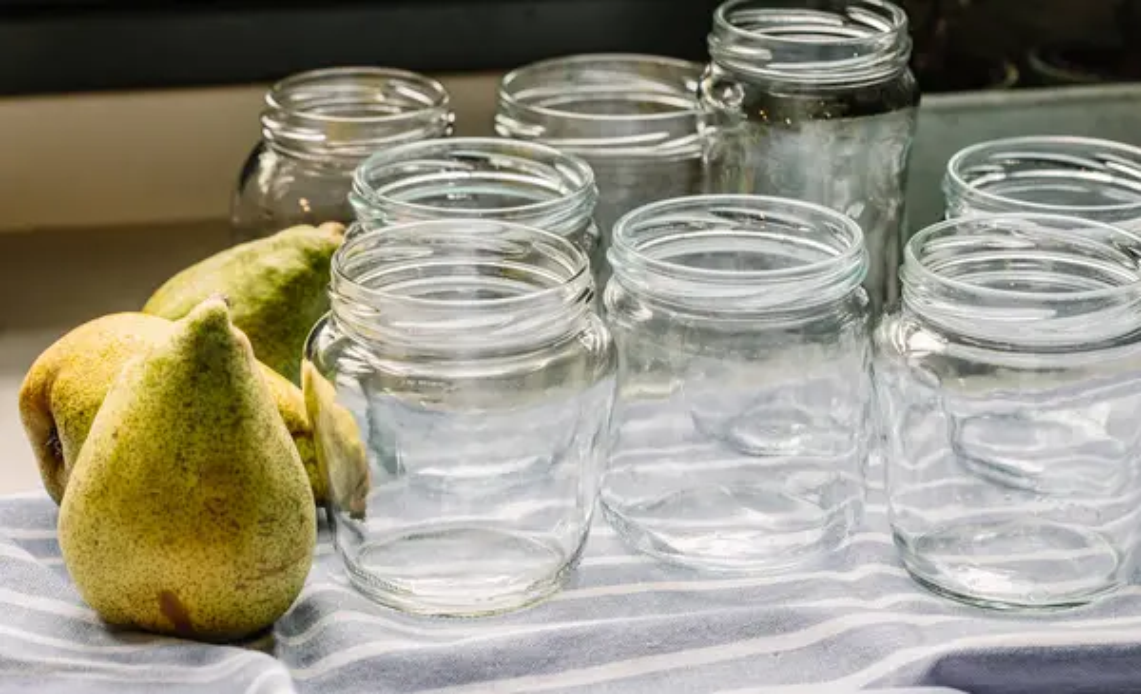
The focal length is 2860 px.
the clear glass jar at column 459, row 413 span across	3 in
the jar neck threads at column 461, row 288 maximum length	3 in
